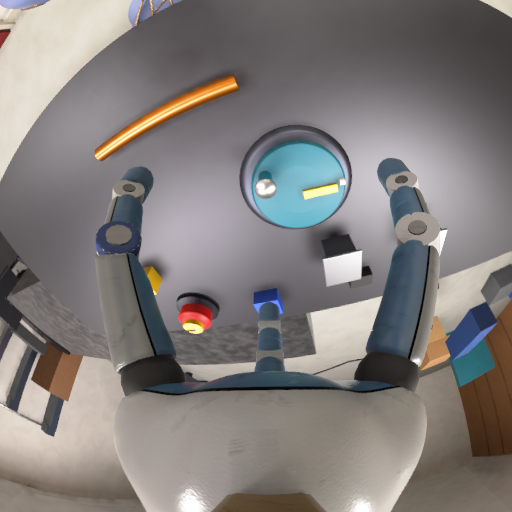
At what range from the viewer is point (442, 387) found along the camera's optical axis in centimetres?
437.6

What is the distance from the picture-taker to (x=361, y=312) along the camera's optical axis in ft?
7.010

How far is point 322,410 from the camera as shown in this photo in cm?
2.5

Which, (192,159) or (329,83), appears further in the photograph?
(192,159)

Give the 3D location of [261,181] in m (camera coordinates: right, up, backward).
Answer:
(0.007, 0.094, -0.266)

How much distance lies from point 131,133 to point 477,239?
0.840m

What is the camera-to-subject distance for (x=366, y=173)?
32.7 cm

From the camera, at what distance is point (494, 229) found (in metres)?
0.368

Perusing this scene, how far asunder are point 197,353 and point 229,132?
0.846m

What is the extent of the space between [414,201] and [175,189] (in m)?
0.367

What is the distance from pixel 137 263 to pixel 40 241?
723 mm

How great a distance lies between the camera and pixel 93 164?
1.030 ft

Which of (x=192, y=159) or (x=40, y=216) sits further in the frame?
(x=40, y=216)

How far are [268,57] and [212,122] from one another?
0.423 feet

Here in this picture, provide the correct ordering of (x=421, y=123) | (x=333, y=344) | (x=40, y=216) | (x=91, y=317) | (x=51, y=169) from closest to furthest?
(x=421, y=123)
(x=51, y=169)
(x=40, y=216)
(x=91, y=317)
(x=333, y=344)

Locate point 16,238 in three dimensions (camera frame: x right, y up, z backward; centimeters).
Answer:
(-82.5, 6.0, -43.2)

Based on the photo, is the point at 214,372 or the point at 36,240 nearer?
the point at 36,240

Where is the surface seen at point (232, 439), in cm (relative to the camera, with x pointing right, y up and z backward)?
(-0.3, -2.4, -2.2)

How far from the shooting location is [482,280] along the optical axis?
5.987 ft

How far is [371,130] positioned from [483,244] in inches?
21.31

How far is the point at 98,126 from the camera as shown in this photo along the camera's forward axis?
0.267m

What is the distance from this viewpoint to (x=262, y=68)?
227 millimetres

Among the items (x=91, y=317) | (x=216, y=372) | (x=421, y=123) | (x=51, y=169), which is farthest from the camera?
(x=216, y=372)
